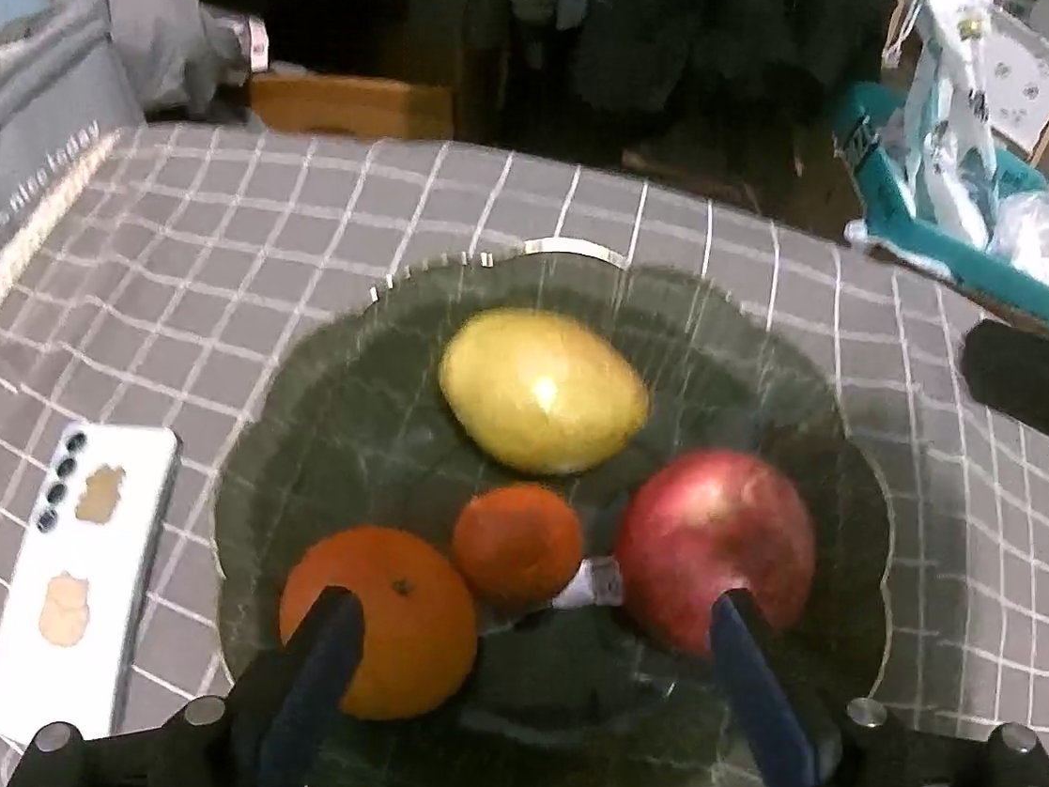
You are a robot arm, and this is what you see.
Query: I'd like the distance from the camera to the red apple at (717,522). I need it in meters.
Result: 0.175
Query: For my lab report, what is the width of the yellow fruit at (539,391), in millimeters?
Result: 76
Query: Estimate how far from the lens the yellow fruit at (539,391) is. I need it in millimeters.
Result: 209
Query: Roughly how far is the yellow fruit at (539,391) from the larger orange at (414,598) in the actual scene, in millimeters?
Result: 86
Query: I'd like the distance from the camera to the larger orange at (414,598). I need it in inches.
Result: 6.7
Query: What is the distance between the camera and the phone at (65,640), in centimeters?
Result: 17.2
